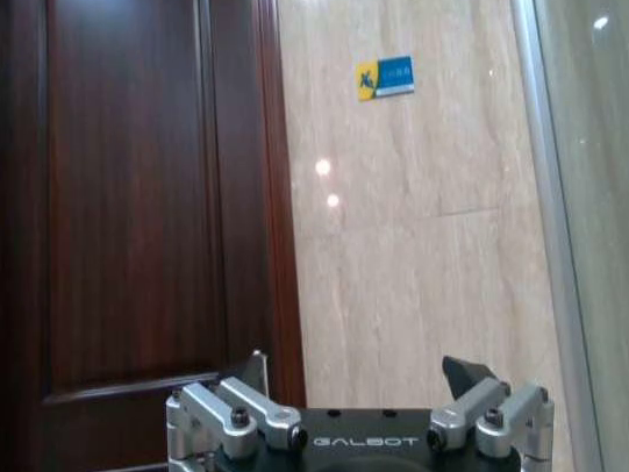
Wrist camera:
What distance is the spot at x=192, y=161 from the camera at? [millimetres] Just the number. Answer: 894
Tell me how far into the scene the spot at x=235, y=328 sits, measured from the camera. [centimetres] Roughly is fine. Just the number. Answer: 84
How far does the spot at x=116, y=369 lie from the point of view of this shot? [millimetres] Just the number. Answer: 854
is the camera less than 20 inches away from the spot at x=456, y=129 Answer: Nope.
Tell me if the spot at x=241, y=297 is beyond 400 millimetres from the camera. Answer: Yep.
